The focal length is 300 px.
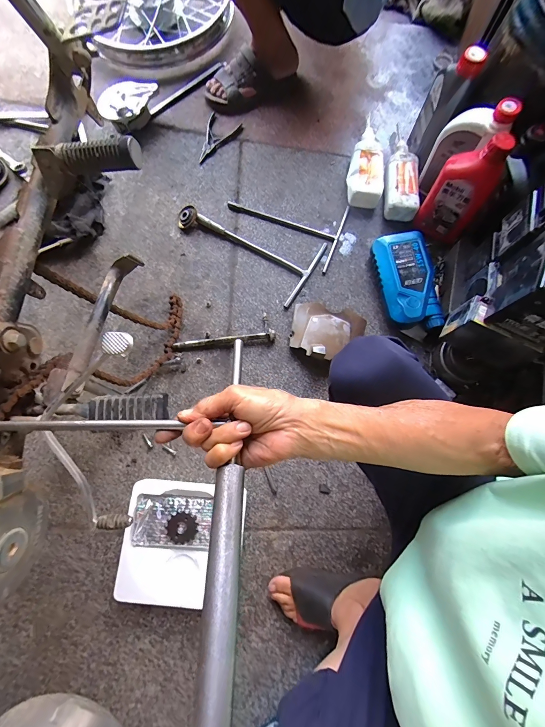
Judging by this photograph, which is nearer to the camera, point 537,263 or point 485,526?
point 485,526

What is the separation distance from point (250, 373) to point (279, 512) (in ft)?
0.979

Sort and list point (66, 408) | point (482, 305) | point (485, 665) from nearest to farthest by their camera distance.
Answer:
point (485, 665) → point (66, 408) → point (482, 305)

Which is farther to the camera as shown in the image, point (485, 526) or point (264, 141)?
point (264, 141)

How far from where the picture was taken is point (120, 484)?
2.078ft

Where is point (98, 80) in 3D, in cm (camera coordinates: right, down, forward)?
(-54.5, -88.5, 94.7)

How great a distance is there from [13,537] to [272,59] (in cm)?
115.8

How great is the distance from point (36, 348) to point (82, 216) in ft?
1.628

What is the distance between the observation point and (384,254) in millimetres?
702

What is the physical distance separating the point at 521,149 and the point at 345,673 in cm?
91.8

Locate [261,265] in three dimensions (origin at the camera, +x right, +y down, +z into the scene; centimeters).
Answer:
(-2.7, -24.3, 75.2)

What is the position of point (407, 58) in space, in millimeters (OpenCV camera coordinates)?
(414, -940, 931)

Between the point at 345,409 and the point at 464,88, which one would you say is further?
the point at 464,88

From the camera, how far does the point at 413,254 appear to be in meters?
0.697

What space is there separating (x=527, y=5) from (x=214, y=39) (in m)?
0.812

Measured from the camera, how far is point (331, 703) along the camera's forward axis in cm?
33.0

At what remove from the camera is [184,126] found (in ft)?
2.885

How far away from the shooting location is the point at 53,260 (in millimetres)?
754

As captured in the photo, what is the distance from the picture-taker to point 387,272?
691 millimetres

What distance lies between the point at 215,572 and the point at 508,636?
0.206 metres

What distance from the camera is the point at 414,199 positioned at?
0.735 meters

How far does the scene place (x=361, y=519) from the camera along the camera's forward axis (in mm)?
624

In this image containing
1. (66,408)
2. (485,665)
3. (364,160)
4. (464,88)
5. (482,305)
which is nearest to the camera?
(485,665)
